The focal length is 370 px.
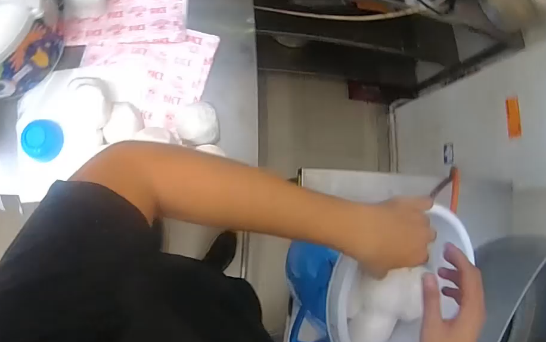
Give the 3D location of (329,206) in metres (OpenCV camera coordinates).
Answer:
(0.057, 0.034, 0.362)

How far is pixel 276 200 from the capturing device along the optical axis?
1.121ft

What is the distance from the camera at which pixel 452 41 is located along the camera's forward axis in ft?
4.690

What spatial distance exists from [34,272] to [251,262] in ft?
4.465

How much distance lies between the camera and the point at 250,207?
0.335 m

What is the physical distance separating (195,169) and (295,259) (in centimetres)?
46.2

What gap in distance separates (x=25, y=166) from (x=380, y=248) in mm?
670

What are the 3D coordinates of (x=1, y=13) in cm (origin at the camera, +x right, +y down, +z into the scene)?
(-40.6, -26.1, 42.0)

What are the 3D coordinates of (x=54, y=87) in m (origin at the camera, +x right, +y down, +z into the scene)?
(-0.433, -0.177, 0.635)

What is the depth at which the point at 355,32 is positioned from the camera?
1494mm

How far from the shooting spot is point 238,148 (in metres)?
0.732

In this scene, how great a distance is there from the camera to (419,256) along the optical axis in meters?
0.412

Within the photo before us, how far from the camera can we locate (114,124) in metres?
0.633

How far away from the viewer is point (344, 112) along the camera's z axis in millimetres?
1764

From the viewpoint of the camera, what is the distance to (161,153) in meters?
0.309

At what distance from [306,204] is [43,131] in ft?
1.752
